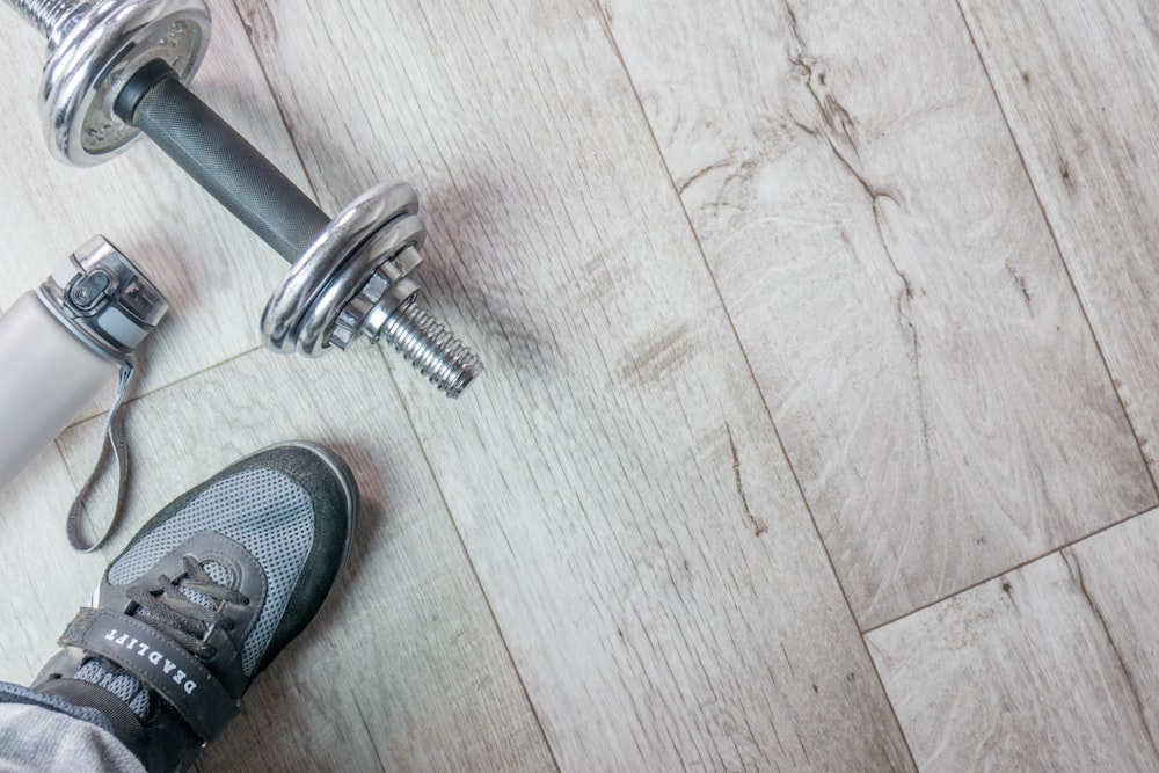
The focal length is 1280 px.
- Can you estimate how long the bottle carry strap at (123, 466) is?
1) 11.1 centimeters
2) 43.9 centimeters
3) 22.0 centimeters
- 1) 11.1 centimeters
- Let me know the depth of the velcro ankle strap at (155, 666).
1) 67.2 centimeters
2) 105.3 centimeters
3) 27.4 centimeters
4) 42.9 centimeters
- 1) 67.2 centimeters
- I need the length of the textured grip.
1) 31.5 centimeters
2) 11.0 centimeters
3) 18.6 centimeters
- 2) 11.0 centimeters
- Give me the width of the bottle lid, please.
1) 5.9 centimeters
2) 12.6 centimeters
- 1) 5.9 centimeters
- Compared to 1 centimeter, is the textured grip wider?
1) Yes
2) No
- 1) Yes
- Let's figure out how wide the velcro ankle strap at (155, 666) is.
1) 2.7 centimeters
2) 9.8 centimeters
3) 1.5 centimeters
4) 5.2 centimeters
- 1) 2.7 centimeters
